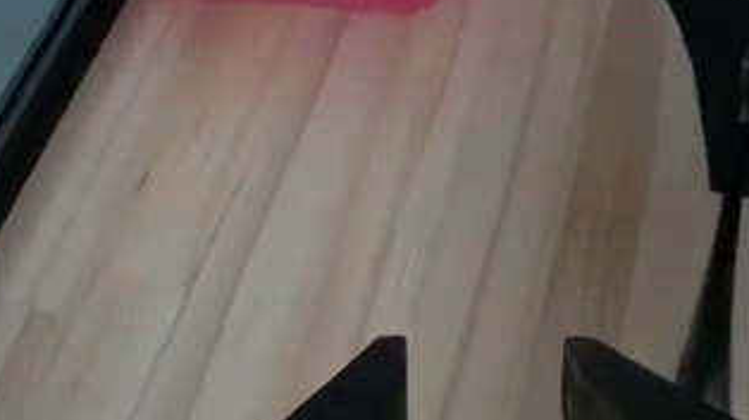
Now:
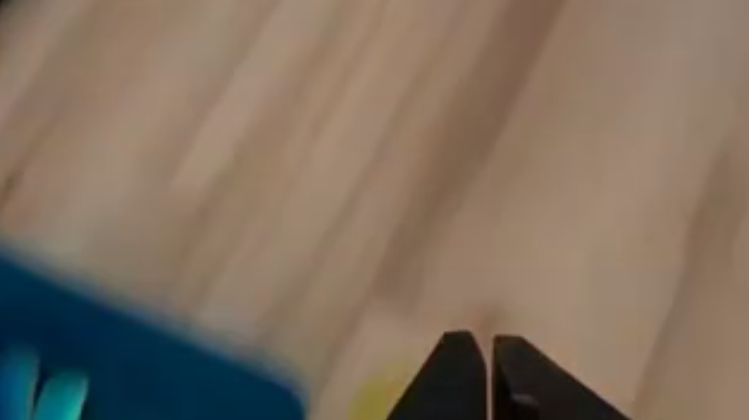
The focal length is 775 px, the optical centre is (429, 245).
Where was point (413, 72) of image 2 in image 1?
[433, 379]
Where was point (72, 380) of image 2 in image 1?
out of view
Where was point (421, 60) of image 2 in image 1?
[440, 355]
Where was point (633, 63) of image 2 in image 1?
out of view
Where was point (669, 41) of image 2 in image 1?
out of view
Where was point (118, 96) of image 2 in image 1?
out of view
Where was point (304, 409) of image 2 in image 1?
out of view
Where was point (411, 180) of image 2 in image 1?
out of view
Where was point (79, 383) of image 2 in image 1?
out of view
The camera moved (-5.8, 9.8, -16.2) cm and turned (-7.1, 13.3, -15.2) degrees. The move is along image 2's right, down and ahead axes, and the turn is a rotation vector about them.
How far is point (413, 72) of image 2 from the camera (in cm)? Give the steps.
In image 1: (433, 379)
Lens distortion: small
Without the rotation = (433, 379) rotated by (7.1, -13.3, 15.2) degrees = (230, 257)
Shift in y = 257 - 72 = 185 px
Pixels from centre = 257 - 245 = 12 px
Depth = (focal length · move down - pixels from centre · move ahead) / shift = (775 · 9.8 - 12 · (-16.2)) / 185 = (7595 - (-194.4)) / 185 = 7789.4 / 185 = 42.1 cm
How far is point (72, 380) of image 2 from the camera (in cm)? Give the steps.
In image 1: out of view, so can't triangulate
Estimated depth ≈ 34.4 cm
